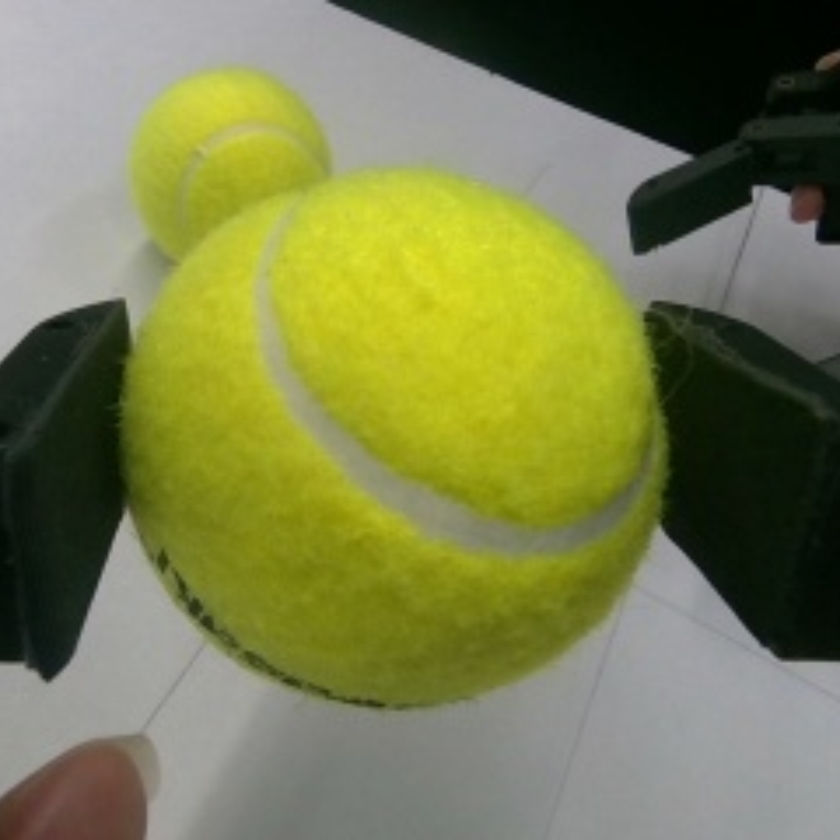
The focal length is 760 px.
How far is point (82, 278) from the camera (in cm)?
25.8
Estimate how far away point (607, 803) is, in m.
0.182
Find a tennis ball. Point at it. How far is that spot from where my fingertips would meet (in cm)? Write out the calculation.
Where the fingertips would meet: pixel (369, 387), depth ≈ 10.8 cm
Tennis ball: pixel (393, 432), depth ≈ 6.2 cm
Forward = object depth - fingertip depth = 6.2 - 10.8 = -4.6 cm
Right of the fingertips ≈ 0.0 cm
Down from the fingertips ≈ 0.6 cm
Straight-line distance = √(forward² + right² + down²) = √((-4.6)² + 0.0² + 0.6²) = 4.6 cm
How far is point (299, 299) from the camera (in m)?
0.066
